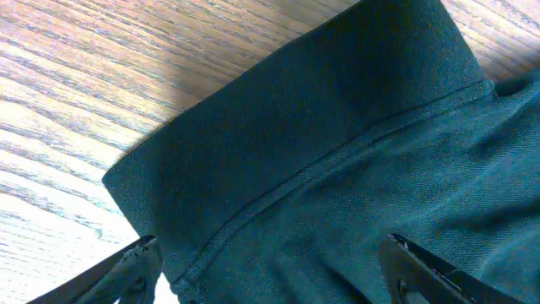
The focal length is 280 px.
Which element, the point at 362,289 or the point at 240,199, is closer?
the point at 240,199

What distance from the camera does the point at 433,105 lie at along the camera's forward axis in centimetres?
13.5

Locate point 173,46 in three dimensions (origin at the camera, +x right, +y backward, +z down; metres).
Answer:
(-0.049, -0.135, -0.052)

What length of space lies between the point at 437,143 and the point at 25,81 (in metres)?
0.212

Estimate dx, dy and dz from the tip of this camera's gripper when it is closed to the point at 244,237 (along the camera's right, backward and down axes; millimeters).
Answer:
(-14, -50, 12)

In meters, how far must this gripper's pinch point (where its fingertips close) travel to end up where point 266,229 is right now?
0.052

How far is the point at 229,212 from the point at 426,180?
11.0 centimetres

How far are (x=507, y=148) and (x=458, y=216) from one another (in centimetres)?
4.8

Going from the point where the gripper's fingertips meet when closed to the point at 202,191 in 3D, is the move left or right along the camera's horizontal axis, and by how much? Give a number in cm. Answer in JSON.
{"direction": "left", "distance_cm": 3.5}

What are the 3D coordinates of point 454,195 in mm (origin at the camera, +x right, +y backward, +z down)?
(107, -160, 25)

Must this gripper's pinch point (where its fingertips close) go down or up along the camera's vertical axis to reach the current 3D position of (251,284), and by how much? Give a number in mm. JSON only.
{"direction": "down", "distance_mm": 39}

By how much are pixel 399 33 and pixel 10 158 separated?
19.9 cm

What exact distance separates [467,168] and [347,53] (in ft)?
0.317

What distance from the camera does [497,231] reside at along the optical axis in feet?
0.555

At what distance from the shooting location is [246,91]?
139 mm

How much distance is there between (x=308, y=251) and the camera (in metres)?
0.153

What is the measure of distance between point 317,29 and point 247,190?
89mm

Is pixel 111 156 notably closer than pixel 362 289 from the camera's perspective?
Yes

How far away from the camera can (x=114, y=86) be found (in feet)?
0.440

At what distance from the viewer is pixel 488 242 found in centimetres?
16.8

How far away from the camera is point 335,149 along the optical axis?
142 mm

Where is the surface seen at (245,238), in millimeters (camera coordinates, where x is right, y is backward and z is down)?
(-14, -146, 46)

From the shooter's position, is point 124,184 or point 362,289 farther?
point 362,289

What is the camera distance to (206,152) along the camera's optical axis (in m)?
0.139

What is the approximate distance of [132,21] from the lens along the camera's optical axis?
131mm
